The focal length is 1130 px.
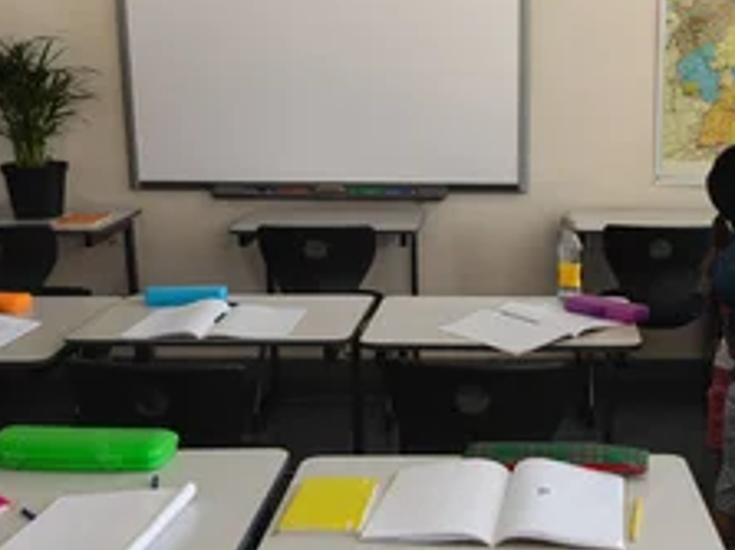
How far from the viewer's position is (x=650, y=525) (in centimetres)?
186

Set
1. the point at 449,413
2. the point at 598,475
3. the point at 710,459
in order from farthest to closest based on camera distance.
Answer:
the point at 710,459 → the point at 449,413 → the point at 598,475

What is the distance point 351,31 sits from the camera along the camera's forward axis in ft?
16.4

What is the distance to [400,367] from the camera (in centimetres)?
270

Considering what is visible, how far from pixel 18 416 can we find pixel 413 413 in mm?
2623

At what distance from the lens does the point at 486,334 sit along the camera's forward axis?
10.1 feet

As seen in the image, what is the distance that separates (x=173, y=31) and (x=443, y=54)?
116 centimetres

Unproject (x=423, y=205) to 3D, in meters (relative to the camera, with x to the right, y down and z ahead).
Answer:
(0.26, -0.31, 5.13)

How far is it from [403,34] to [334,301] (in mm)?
1785

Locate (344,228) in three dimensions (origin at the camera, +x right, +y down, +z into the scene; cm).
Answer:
(-8, -18, 451)

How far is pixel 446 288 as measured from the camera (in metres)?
5.20

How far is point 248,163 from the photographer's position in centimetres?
517

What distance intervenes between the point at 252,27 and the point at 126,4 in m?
0.53

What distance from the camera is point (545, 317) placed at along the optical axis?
10.4ft

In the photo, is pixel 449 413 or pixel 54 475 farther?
pixel 449 413

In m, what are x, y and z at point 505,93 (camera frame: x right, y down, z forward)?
(0.61, -0.80, 4.95)

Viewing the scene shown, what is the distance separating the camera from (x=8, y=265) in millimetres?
4631

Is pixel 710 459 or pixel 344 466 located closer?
pixel 344 466

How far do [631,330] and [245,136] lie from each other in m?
2.57

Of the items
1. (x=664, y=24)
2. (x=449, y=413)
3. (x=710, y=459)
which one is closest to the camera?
(x=449, y=413)

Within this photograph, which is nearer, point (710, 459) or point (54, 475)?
point (54, 475)

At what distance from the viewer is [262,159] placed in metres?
5.16

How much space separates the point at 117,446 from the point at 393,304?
138 centimetres
